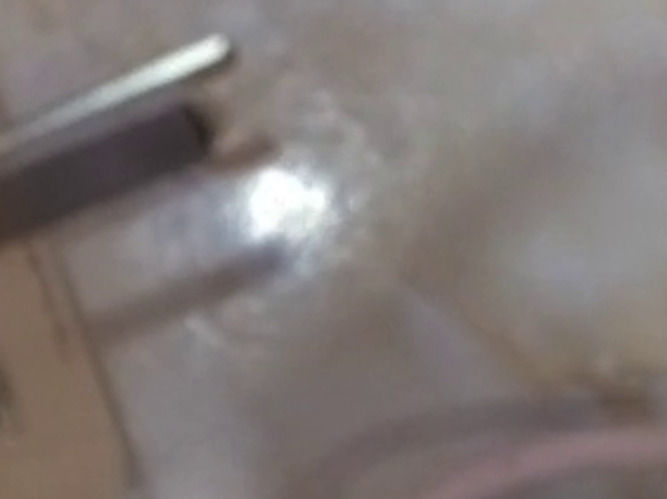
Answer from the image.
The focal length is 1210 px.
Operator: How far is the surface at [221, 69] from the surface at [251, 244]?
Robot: approx 1.5 centimeters
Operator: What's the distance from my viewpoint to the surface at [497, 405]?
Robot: Estimated at 10.1 centimeters.
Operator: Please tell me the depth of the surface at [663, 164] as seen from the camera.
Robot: I'd say 10.3 centimeters.
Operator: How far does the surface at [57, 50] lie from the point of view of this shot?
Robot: Around 10.5 centimeters.
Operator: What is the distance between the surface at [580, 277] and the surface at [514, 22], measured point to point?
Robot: About 2.3 centimeters, straight-line.
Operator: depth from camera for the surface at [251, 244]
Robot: 10.3 centimeters, roughly.
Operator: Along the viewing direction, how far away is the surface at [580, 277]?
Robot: 10.2 centimeters from the camera.
